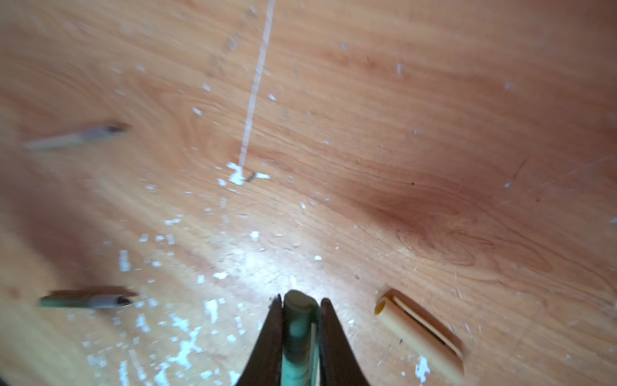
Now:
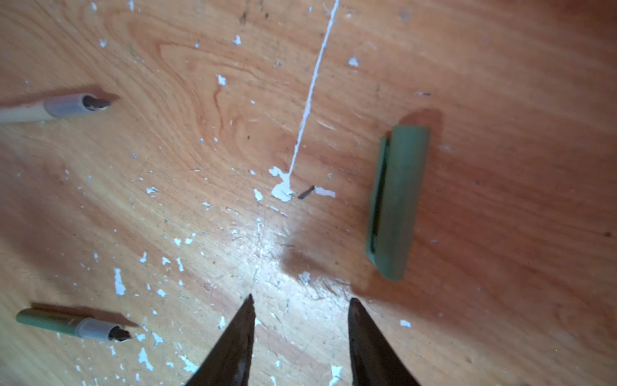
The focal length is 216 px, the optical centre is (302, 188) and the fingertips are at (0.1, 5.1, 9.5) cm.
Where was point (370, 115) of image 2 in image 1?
[283, 127]
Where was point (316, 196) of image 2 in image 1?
[257, 179]
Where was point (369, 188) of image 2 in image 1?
[287, 170]
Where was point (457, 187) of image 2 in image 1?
[335, 165]
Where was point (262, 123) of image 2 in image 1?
[222, 135]
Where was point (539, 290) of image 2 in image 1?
[386, 222]
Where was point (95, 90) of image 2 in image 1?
[113, 121]
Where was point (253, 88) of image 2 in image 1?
[216, 115]
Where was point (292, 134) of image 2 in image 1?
[240, 141]
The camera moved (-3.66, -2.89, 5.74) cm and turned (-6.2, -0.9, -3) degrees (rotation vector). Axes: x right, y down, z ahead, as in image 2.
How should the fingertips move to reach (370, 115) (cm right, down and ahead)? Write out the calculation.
In image 1: (283, 127)
Lens distortion: small
Without the rotation = (283, 127) rotated by (6.2, 0.9, 3) degrees = (290, 100)
Parallax in x = 290 - 370 = -80 px
Pixels from centre = 290 - 302 = -12 px
Depth = (focal length * move right - pixels from centre * move ahead) / parallax = (216 * (-3.66) - (-12) * 5.74) / (-80) = (-790.56 - (-68.88)) / (-80) = -721.68 / (-80) = 9.0 cm
Right of the camera: about 2.8 cm
Down from the camera: about -2.8 cm
Offset = (right, down, depth) - fingertips = (2.8, -2.8, 9.0) - (0.1, 5.1, 9.5) = (2.7, -7.9, -0.5) cm
Is that point where the fingertips would close? no
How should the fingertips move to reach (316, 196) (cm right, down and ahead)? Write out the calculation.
In image 1: (257, 179)
Lens distortion: small
Without the rotation = (257, 179) rotated by (6.2, 0.9, 3) degrees = (261, 153)
Parallax in x = 261 - 316 = -55 px
Pixels from centre = 261 - 302 = -41 px
Depth = (focal length * move right - pixels from centre * move ahead) / parallax = (216 * (-3.66) - (-41) * 5.74) / (-55) = (-790.56 - (-235.34)) / (-55) = -555.22 / (-55) = 10.1 cm
Right of the camera = (x - centre x) * depth / focal length = (316 - 302) * 10.1 / 216 = 0.7 cm
Down from the camera = (y - centre y) * depth / focal length = (196 - 188) * 10.1 / 216 = 0.4 cm
Offset = (right, down, depth) - fingertips = (0.7, 0.4, 10.1) - (0.1, 5.1, 9.5) = (0.6, -4.7, 0.6) cm
Is that point where the fingertips would close? no
